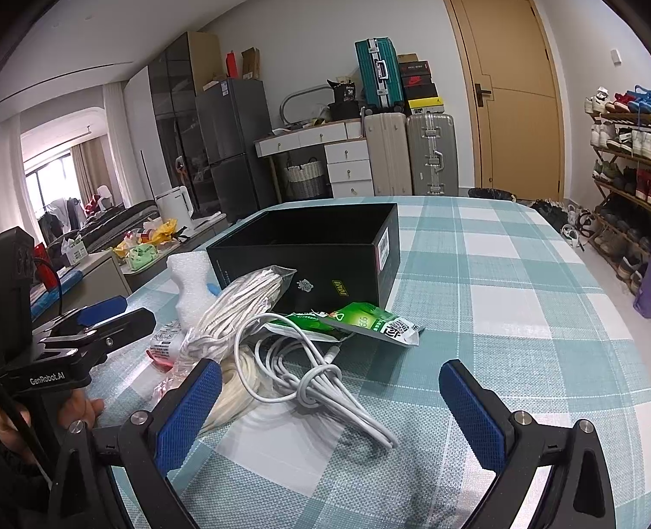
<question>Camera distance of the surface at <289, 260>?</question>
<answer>The depth is 22cm.</answer>
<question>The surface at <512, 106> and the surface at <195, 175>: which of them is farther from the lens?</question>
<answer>The surface at <195, 175> lies farther out.</answer>
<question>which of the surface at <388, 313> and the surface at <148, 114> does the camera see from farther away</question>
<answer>The surface at <148, 114> is the farther one.</answer>
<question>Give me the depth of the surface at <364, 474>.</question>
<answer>11cm, roughly.</answer>
